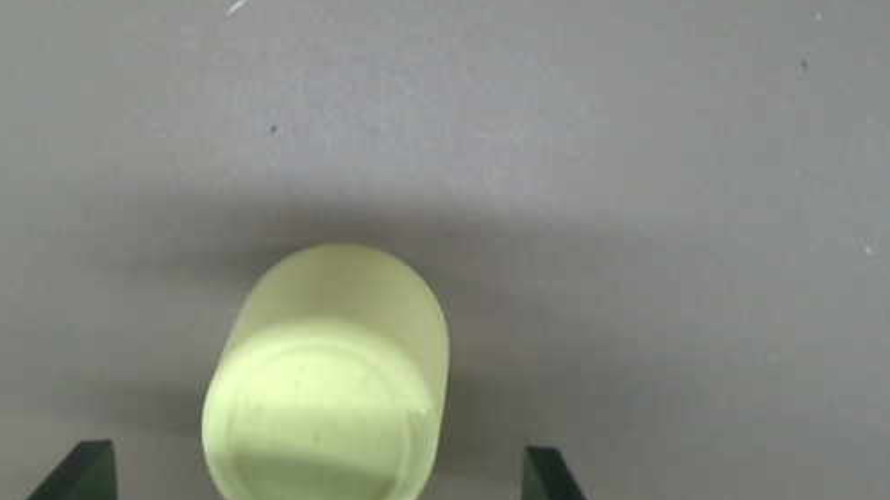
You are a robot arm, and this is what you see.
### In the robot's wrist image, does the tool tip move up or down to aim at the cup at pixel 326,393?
Up.

